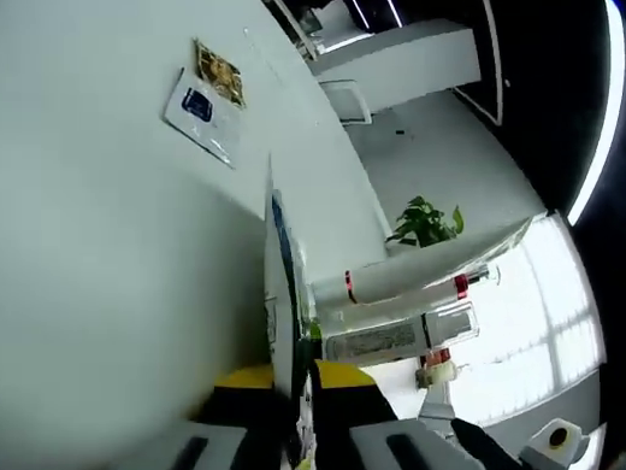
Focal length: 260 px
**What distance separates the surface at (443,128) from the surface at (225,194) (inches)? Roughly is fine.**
~145 inches

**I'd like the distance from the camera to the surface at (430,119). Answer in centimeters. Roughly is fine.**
~311 centimeters

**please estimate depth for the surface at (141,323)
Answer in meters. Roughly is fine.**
~0.07 meters

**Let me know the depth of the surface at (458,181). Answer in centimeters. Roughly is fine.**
~255 centimeters

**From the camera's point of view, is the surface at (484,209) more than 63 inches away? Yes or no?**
yes

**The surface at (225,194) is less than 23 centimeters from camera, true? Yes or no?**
yes

